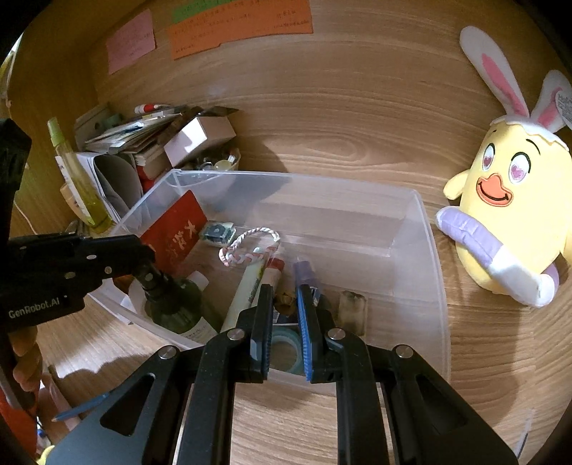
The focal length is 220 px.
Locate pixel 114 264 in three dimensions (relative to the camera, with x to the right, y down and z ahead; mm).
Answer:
(-106, 17, 109)

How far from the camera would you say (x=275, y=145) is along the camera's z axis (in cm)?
28.7

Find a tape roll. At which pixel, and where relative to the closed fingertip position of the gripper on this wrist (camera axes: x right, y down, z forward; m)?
(284,344), offset (0.000, 0.042, 0.018)

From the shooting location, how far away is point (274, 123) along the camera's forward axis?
0.869ft

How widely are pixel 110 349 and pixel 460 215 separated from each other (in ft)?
1.18

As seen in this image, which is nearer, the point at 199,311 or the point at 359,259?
the point at 199,311

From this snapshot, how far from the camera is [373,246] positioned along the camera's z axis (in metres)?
0.22

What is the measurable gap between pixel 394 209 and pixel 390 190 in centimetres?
2.0

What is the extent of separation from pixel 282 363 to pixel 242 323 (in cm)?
7.5

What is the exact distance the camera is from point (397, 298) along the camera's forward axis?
172 millimetres

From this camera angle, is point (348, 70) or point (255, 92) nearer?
point (348, 70)

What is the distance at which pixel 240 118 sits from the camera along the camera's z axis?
0.27 meters

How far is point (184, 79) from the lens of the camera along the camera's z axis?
9.56 inches

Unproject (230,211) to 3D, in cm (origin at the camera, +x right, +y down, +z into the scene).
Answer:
(-5.9, -2.9, 24.3)

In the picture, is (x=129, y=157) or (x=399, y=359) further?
(x=129, y=157)

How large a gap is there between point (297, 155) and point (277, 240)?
5.07 inches

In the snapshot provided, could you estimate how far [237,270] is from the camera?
213mm

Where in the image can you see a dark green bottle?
(178,309)

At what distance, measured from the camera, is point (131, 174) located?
0.24m
